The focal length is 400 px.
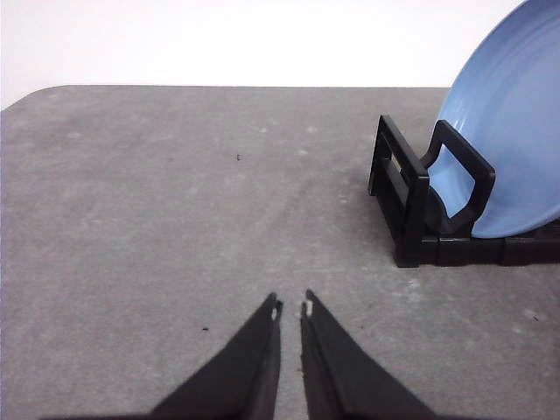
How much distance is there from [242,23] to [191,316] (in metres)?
0.54

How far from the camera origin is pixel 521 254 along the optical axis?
30.7cm

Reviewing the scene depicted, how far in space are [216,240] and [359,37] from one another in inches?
19.35

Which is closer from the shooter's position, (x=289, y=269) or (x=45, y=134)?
(x=289, y=269)

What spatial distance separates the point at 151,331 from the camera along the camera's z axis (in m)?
0.25

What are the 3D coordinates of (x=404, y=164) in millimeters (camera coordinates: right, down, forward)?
(85, -33, 298)

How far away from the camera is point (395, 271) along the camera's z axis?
0.30m

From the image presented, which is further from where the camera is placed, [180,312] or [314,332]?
[180,312]

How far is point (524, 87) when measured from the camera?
34.7 centimetres

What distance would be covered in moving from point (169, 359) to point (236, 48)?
56.4cm

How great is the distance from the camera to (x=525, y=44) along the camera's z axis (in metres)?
0.34

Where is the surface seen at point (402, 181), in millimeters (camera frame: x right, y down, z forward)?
(96, -24, 343)

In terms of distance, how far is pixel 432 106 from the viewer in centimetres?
63.3

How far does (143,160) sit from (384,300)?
1.041 feet

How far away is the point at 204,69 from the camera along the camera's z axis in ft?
2.26

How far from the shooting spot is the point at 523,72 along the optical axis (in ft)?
1.14

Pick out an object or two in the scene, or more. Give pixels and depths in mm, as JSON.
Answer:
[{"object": "grey tabletop", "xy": [175, 220], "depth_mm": 356}]
